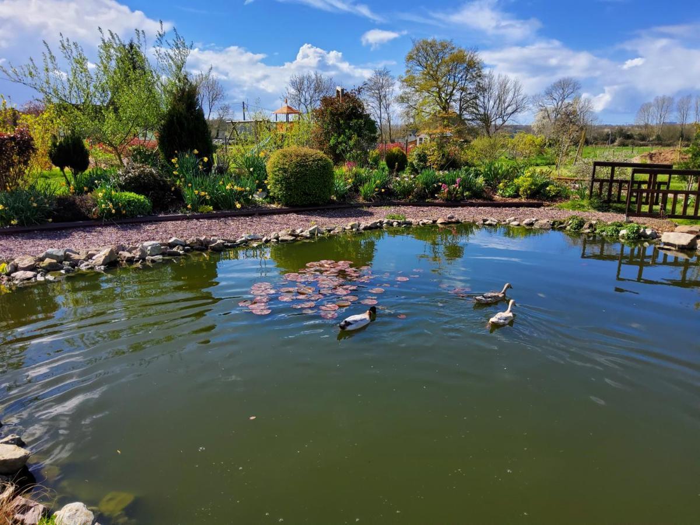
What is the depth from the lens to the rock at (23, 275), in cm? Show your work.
Edge pixels: (11, 276), (37, 274)
Real span across the view ≈ 39.9 cm
Apparent span = sqrt((37 - 11)^2 + (276 - 274)^2) = 26 px
Focal length ≈ 430 px
Distance from the camera = focal length * real span / apparent span = 430 * 39.9 / 26 = 659.9 cm
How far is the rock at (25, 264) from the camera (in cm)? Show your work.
Edge pixels: (11, 265), (36, 264)
Real span across the view ≈ 39.2 cm
Apparent span = sqrt((36 - 11)^2 + (265 - 264)^2) = 25 px
Distance from the camera = focal length * real span / apparent span = 430 * 39.2 / 25 = 674.2 cm
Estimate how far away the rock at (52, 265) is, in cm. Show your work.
Edge pixels: (39, 266), (61, 264)
Real span across the view ≈ 35.5 cm
Apparent span = sqrt((61 - 39)^2 + (266 - 264)^2) = 22 px
Distance from the camera = focal length * real span / apparent span = 430 * 35.5 / 22 = 693.9 cm
